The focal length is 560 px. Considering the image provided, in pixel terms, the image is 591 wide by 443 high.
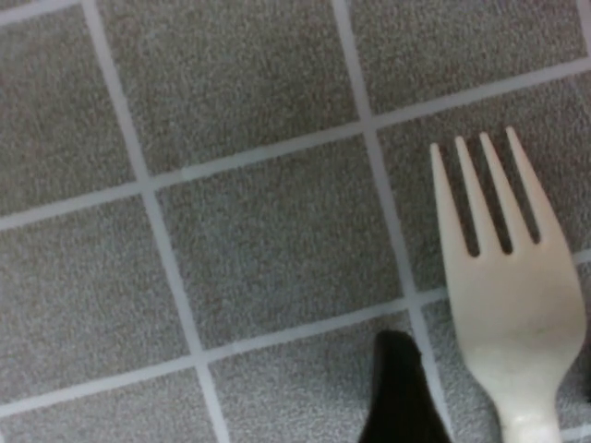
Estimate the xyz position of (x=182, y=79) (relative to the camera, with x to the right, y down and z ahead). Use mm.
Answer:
(-24, -33, 124)

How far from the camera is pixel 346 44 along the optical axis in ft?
0.406

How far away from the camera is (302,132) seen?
0.413 ft

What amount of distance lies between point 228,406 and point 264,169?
0.057 m

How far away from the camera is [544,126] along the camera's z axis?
0.126m

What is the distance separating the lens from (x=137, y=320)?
13.1 centimetres

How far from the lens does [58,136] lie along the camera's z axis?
126 millimetres

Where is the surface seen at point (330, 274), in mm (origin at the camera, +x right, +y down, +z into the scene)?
(9, 11, 130)

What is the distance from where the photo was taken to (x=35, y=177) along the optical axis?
4.98 inches

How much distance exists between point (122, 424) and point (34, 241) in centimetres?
4.8

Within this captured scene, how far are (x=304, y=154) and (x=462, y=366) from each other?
0.063 metres

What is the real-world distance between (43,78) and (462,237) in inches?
3.89

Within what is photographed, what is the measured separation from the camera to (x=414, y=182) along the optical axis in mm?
127

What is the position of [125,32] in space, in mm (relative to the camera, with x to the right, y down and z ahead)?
(-37, -43, 123)

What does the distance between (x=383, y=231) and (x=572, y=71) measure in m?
0.054

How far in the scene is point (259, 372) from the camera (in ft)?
0.434

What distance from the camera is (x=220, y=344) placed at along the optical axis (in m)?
0.131

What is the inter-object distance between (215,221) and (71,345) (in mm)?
45
